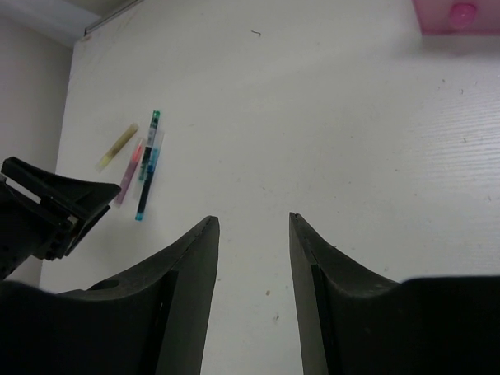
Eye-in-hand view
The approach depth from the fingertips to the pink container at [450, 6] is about 7.4 inches.
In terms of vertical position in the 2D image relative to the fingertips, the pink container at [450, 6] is further up.
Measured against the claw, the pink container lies right.
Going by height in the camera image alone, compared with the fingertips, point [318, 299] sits lower.
